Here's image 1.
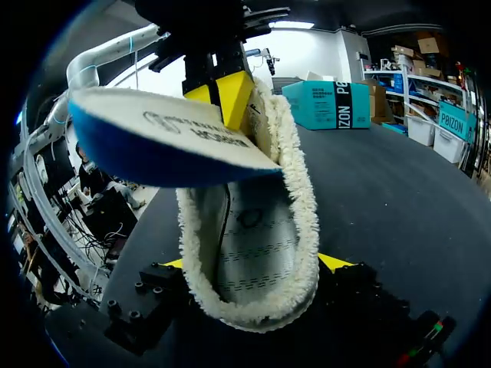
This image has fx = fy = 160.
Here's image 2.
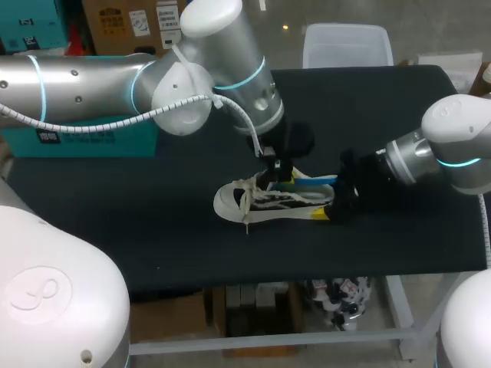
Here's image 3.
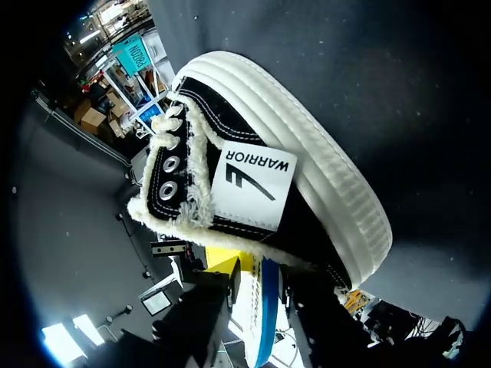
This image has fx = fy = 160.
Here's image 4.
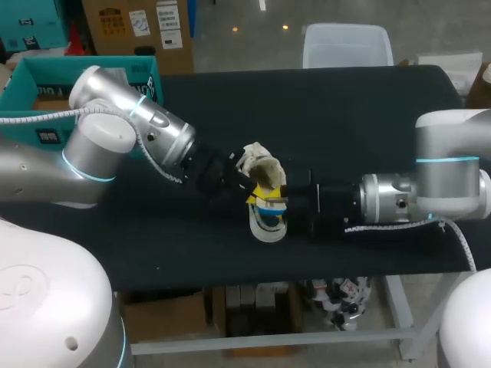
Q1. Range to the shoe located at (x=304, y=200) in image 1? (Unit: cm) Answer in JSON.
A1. {"result_cm": 8.1}

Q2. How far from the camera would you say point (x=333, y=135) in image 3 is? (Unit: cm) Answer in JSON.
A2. {"result_cm": 7.3}

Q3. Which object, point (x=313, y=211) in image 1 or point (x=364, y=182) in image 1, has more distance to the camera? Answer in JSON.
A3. {"result": "point (x=364, y=182) in image 1"}

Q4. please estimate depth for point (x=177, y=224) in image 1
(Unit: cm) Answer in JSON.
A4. {"result_cm": 16.9}

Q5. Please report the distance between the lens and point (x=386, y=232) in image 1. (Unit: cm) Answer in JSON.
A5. {"result_cm": 10.9}

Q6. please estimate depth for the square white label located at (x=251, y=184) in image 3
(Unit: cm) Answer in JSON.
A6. {"result_cm": 6.9}

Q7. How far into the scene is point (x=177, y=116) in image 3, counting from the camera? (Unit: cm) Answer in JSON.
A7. {"result_cm": 10.0}

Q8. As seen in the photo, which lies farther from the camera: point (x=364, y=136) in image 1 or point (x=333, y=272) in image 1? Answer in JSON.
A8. {"result": "point (x=364, y=136) in image 1"}

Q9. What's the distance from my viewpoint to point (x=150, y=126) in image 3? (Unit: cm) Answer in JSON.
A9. {"result_cm": 201.8}

